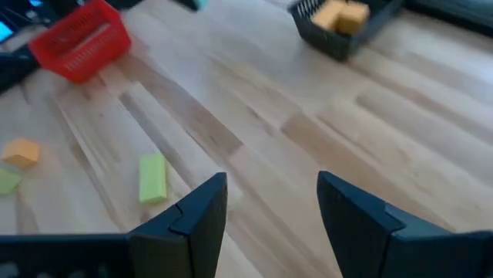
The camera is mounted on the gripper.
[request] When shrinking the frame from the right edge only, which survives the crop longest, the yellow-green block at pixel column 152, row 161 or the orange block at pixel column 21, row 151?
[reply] the orange block
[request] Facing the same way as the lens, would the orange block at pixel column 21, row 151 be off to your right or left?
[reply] left
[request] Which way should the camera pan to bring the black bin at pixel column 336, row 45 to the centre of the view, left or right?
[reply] right
